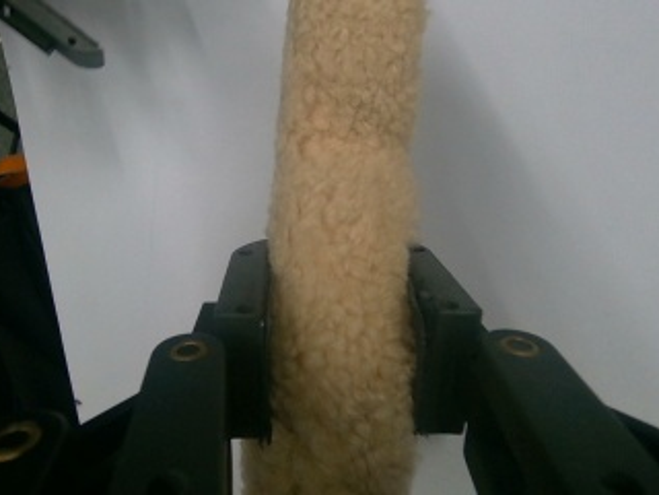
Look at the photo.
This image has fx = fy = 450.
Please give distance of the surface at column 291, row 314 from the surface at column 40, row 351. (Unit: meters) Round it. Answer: about 0.25 m
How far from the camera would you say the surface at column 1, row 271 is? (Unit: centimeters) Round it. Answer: about 28 cm
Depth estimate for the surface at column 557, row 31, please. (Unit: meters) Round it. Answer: about 0.23 m
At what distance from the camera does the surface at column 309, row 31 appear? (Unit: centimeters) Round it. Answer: about 11 cm
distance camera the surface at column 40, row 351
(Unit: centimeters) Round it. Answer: about 26 cm
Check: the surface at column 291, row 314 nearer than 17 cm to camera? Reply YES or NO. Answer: YES
